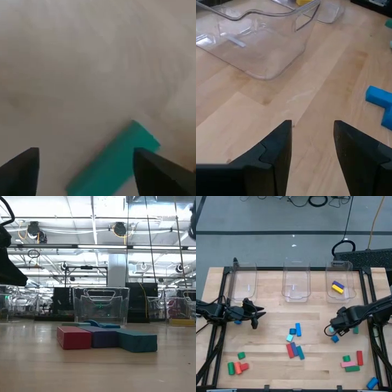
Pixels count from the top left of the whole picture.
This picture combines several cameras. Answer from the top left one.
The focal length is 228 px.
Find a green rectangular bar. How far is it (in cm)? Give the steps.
Location: (112, 166)
Edge pixels: (97, 154), (125, 182)
Span in the image = sqrt((125 - 97)^2 + (182 - 154)^2) = 40 px
True span ≈ 3.0 cm
Depth = focal length * true span / span in the image = 228 * 3.0 / 40 = 17.1 cm
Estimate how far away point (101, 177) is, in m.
0.166
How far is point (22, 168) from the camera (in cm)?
7.9
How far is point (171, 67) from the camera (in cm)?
15.9
